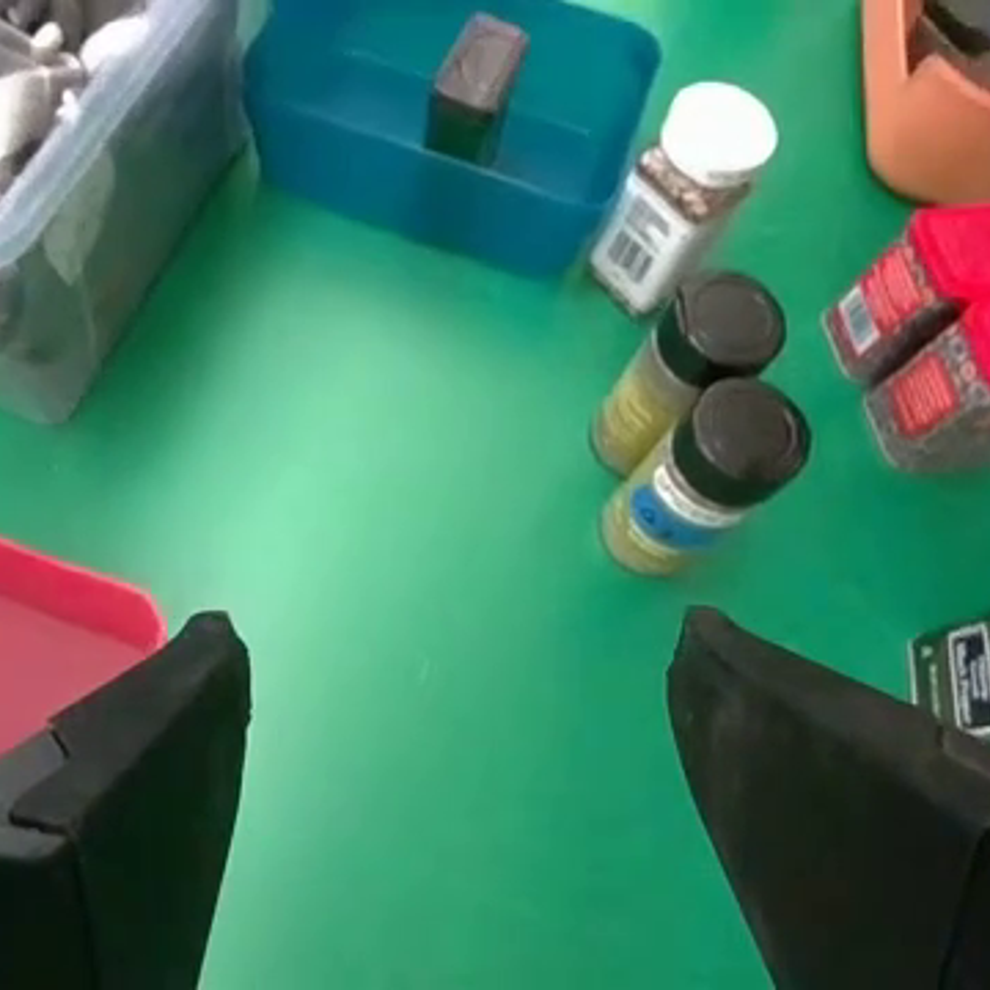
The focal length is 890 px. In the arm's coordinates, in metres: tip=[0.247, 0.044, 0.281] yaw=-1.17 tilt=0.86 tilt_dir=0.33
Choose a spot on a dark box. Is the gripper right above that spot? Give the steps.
Dark box: at (479, 78)
Spot straight below the gripper: (341, 888)
Error right in the image: about 0.048 m
Error up in the image: about 0.322 m
Image right, in the arm's axes = (cos(yaw), sin(yaw)) = (cos(-1.17), sin(-1.17)) = (0.390, -0.921)
Image up, in the arm's axes = (-sin(yaw), cos(yaw)) = (0.921, 0.390)
Move = error right * image right + error up * image up = 0.048 * (0.390, -0.921) + 0.322 * (0.921, 0.390) = (0.315, 0.081) m
Goal = tip + move = (0.247, 0.044) + (0.315, 0.081) = (0.562, 0.125) m
Length of the move = sqrt(0.315^2 + 0.081^2) = 0.325 m
Lined up (within 0.02 m)? 0.325 >= 0.02, so no
